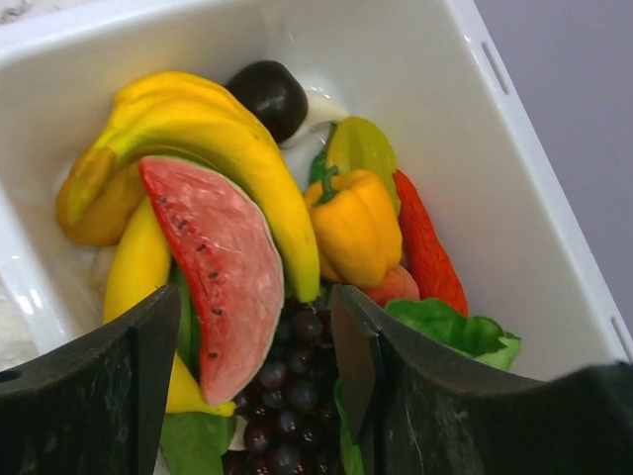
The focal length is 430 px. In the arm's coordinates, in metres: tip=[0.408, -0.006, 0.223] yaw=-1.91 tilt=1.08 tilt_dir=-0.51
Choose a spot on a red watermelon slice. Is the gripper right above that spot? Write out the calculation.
Red watermelon slice: at (213, 223)
Going straight down, the gripper lands at: (205, 303)
Error right in the image ≈ 0.001 m
Error up in the image ≈ 0.047 m
Image right, in the arm's axes = (cos(yaw), sin(yaw)) = (cos(-1.91), sin(-1.91)) = (-0.333, -0.943)
Image up, in the arm's axes = (-sin(yaw), cos(yaw)) = (0.943, -0.333)
Move = error right * image right + error up * image up = 0.001 * (-0.333, -0.943) + 0.047 * (0.943, -0.333) = (0.044, -0.017) m
Goal = tip + move = (0.408, -0.006) + (0.044, -0.017) = (0.452, -0.023) m
Distance to move = sqrt(0.044^2 + (-0.017)^2) = 0.047 m
Lined up (within 0.02 m)? 0.047 >= 0.02, so no
